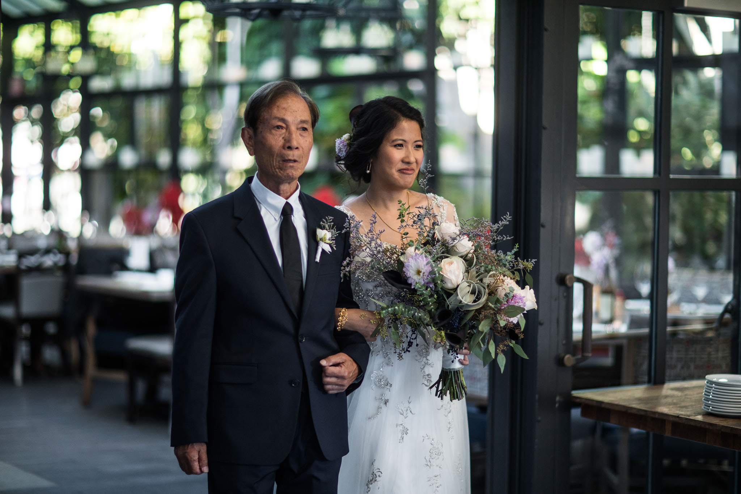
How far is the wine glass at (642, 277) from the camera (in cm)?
726.2
